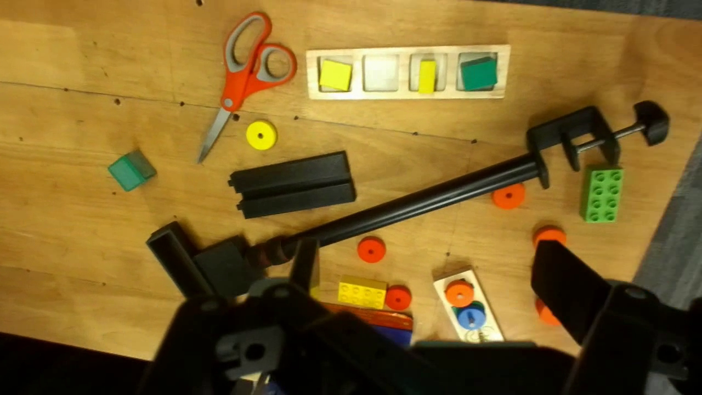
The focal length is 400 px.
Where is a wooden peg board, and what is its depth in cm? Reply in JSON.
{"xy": [490, 320], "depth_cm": 54.9}
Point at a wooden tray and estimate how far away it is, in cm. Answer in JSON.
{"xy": [357, 74], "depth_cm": 44.7}
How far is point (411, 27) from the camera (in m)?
0.425
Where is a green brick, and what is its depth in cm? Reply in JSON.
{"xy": [604, 195], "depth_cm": 44.0}
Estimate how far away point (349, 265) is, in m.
0.560
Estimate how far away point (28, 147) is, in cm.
56.3
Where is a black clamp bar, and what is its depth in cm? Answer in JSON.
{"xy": [417, 206], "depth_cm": 47.2}
